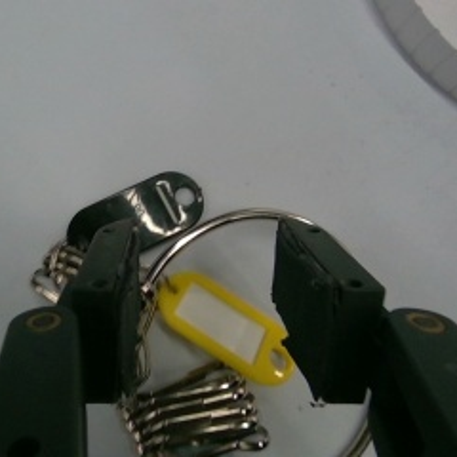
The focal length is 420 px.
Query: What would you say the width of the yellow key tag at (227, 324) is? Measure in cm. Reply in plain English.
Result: To grasp the yellow key tag at (227, 324), the gripper must open about 2.1 cm.
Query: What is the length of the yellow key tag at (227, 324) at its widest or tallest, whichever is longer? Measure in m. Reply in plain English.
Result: At its longest, the yellow key tag at (227, 324) measures roughly 0.050 m.
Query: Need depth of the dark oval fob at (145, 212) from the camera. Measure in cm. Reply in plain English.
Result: Seen from the camera, the dark oval fob at (145, 212) lies at a depth of 14.0 cm.
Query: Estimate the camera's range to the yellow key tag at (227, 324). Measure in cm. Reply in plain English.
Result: The range from the camera to the yellow key tag at (227, 324) is 13.1 cm.
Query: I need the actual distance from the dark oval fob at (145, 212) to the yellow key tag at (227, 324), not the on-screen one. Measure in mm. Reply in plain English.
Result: The dark oval fob at (145, 212) and the yellow key tag at (227, 324) sit about 46 mm from each other.
